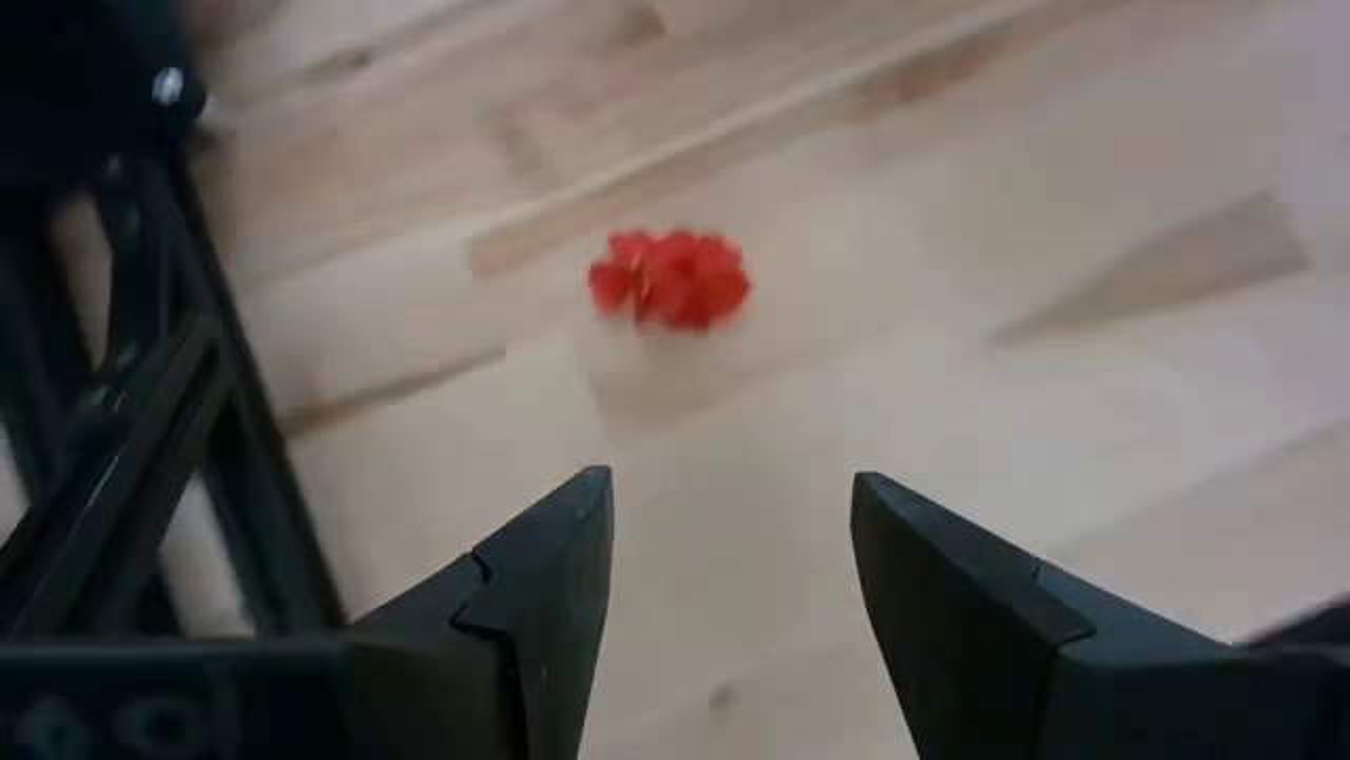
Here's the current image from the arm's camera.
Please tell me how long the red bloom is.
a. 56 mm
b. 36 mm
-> a
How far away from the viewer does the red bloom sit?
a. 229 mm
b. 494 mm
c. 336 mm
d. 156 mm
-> a
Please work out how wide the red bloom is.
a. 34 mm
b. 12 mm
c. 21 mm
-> a
